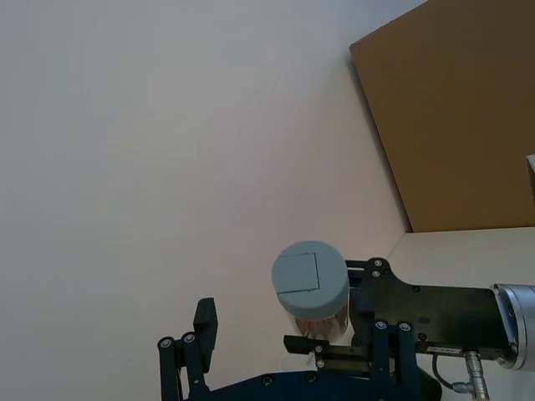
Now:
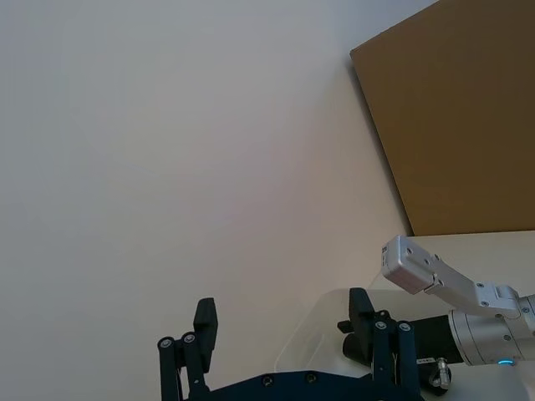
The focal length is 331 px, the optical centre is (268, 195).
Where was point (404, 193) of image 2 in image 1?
[403, 190]
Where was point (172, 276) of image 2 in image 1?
[171, 276]
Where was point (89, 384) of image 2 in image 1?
[88, 385]
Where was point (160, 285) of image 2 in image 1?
[158, 284]
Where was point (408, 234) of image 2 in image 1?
[407, 230]
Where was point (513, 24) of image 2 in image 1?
[515, 19]
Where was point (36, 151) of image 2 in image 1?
[32, 150]
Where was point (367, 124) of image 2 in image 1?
[366, 121]
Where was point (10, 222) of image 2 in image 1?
[6, 222]
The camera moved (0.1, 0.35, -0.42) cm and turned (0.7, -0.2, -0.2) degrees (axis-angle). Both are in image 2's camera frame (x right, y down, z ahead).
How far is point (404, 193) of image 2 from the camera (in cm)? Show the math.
Same point in image 1: (403, 190)
Lens distortion: small
Without the rotation = (403, 190) rotated by (-0.7, 0.2, 0.2) degrees = (404, 195)
Shift in y = 195 − 193 = 2 px, too small to triangulate
Depth ≈ 89.5 cm
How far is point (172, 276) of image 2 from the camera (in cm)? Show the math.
Same point in image 1: (171, 276)
Lens distortion: small
Without the rotation = (171, 276) rotated by (-0.7, 0.2, 0.2) degrees = (172, 280)
Shift in y = 280 − 276 = 4 px, too small to triangulate
Depth ≈ 46.7 cm
